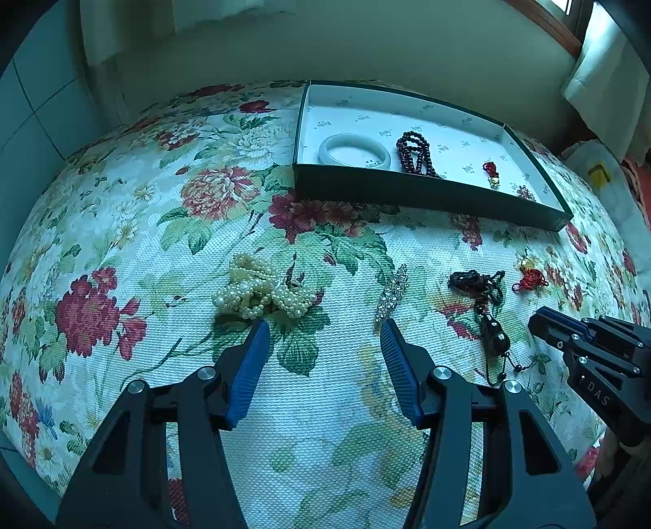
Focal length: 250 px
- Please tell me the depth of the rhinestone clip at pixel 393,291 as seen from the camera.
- about 15.1 cm
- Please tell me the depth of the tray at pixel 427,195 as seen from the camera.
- about 19.0 cm
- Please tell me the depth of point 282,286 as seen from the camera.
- about 14.2 cm
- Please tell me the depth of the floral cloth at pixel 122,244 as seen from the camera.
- about 16.2 cm
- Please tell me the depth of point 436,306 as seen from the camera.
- about 15.7 cm
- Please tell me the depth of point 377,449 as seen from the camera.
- about 10.8 cm
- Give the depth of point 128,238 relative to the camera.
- about 16.6 cm
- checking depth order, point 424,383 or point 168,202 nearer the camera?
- point 424,383
